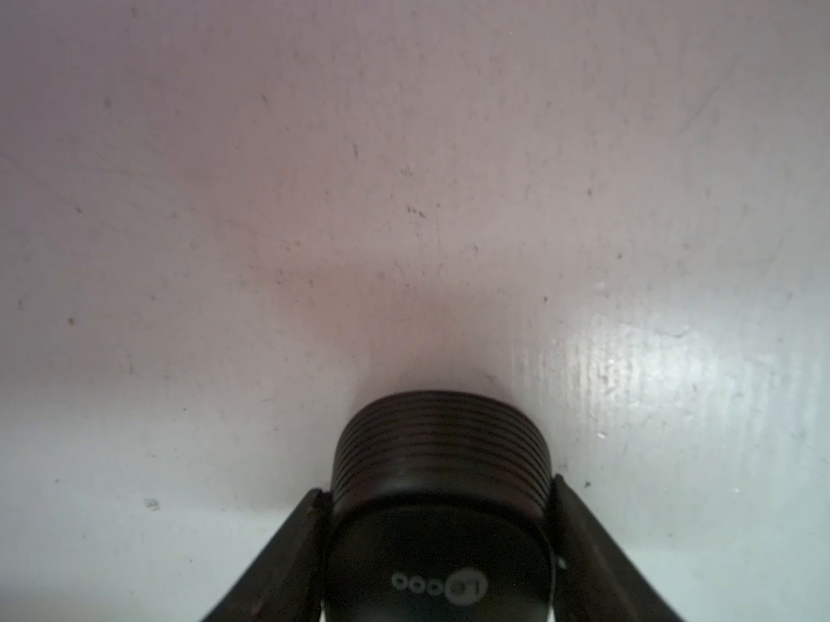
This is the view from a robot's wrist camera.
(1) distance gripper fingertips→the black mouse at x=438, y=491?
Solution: 0.9 in
